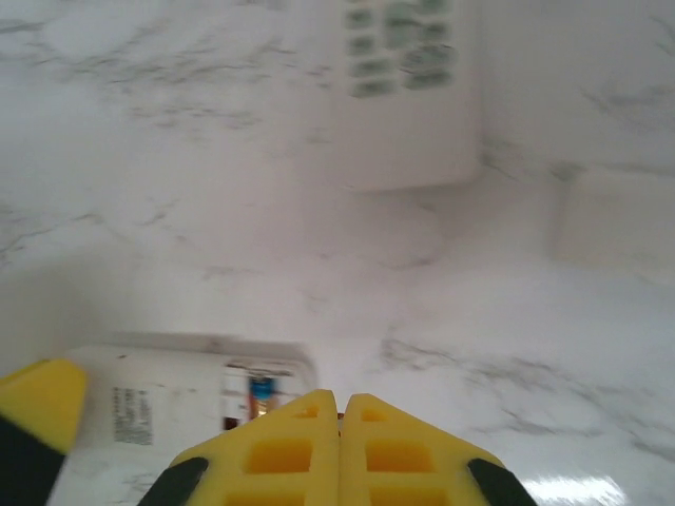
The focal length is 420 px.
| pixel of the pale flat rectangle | x=617, y=227 |
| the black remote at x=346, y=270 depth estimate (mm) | Black remote not visible |
